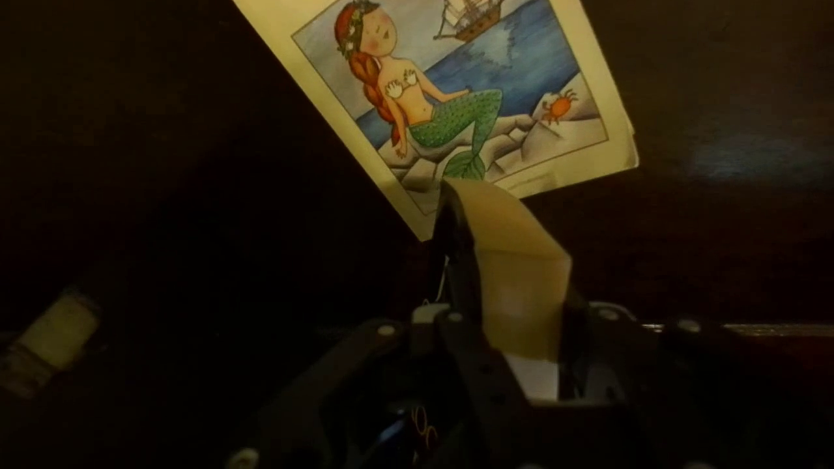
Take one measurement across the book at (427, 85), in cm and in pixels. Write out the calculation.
Physical size ≈ 13.1 cm
Edges: (327, 120), (592, 29)
Size in the image = √((592 - 327)² + (120 - 29)²) = 280 px
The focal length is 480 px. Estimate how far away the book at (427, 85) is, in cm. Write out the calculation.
Depth = focal length · physical size / size in the image = 480 · 13.1 / 280 = 22.5 cm
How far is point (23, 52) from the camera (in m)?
0.249
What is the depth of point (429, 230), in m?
0.269
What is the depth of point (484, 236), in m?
0.157
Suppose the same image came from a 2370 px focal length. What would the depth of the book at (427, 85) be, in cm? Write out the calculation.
Depth = focal length · physical size / size in the image = 2370 · 13.1 / 280 = 110.9 cm
